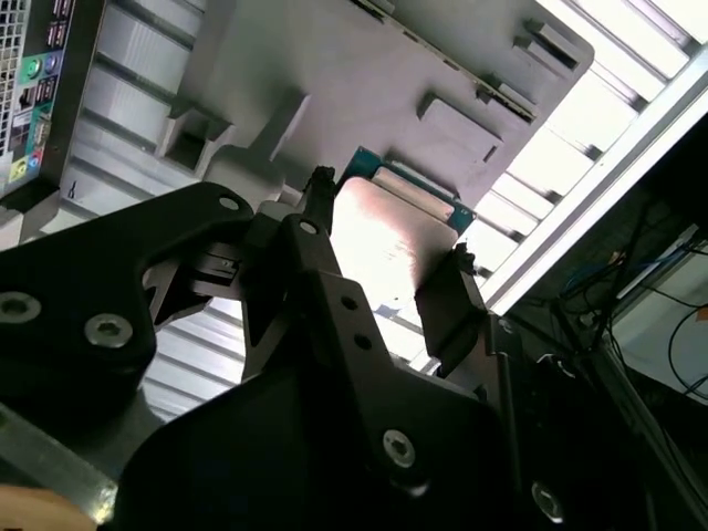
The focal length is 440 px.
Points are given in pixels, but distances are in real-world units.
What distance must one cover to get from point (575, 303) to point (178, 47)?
1356 millimetres

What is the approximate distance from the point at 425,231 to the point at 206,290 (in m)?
0.07

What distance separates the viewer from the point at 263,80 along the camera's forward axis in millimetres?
281

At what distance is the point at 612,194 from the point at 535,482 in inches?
12.38

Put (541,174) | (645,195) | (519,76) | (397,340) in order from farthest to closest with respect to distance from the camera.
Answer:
(645,195)
(397,340)
(541,174)
(519,76)

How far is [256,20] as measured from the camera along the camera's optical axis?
263mm

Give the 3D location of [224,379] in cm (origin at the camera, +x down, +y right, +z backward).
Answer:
(11.8, -12.9, -44.2)

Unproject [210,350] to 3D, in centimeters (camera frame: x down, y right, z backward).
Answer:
(8.3, -13.6, -42.1)

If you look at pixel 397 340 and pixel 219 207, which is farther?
pixel 397 340

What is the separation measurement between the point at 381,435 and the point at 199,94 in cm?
28.3

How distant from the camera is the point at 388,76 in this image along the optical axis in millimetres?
278

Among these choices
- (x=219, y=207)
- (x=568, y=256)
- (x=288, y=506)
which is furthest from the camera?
(x=568, y=256)

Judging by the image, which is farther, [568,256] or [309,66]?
[568,256]

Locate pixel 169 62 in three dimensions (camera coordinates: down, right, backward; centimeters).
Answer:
(-13.0, -11.8, -28.2)

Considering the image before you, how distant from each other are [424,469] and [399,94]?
262 mm

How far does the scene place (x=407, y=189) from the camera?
13.5 cm

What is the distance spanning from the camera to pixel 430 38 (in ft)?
0.87

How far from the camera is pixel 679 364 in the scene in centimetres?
136.7

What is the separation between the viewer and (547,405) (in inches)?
3.55

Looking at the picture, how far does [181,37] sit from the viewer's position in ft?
0.90

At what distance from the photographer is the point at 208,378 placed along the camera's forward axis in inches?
17.44

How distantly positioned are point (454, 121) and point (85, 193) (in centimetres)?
27.7

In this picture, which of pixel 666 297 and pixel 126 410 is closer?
pixel 126 410
